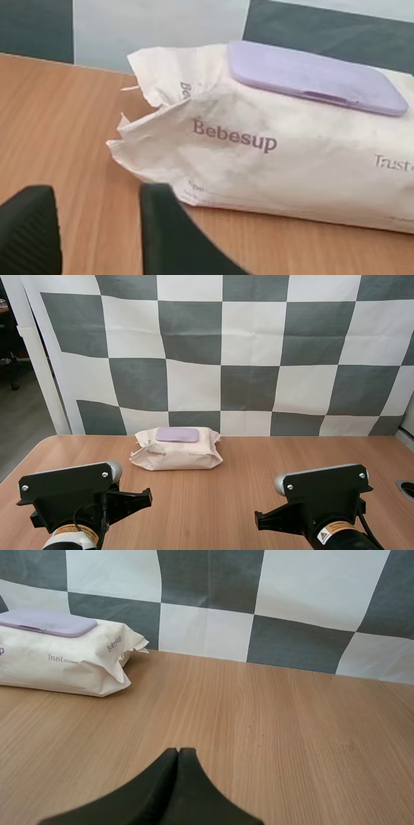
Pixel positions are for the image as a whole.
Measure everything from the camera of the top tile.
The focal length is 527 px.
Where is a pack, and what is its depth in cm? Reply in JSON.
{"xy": [304, 150], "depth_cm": 29.4}
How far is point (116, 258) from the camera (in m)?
0.288
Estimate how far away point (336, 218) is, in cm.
31.5
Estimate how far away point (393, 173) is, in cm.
29.2
